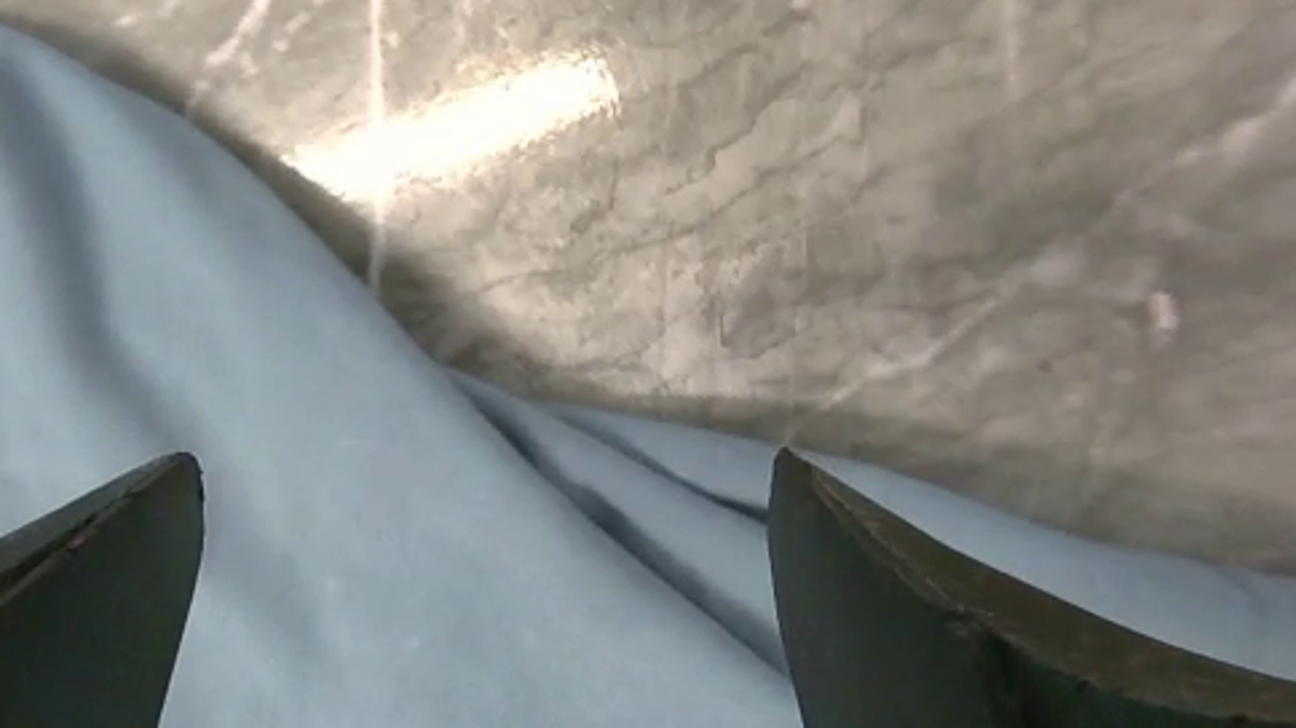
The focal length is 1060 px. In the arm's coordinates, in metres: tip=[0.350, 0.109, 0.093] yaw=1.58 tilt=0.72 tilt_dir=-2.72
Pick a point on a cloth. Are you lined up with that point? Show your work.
Cloth: at (480, 726)
Going straight down, the gripper lands at: (621, 360)
Error right in the image ~ -0.031 m
Error up in the image ~ -0.090 m
Image right, in the arm's axes = (cos(yaw), sin(yaw)) = (cos(1.58), sin(1.58)) = (-0.009, 1.000)
Image up, in the arm's axes = (-sin(yaw), cos(yaw)) = (-1.000, -0.009)
Move = error right * image right + error up * image up = -0.031 * (-0.009, 1.000) + (-0.090) * (-1.000, -0.009) = (0.090, -0.030) m
Target = tip + move = (0.350, 0.109) + (0.090, -0.030) = (0.440, 0.079) m
Length of the move = sqrt(0.090**2 + (-0.030)**2) = 0.095 m
Lined up (within 0.02 m)? 0.095 >= 0.02, so no
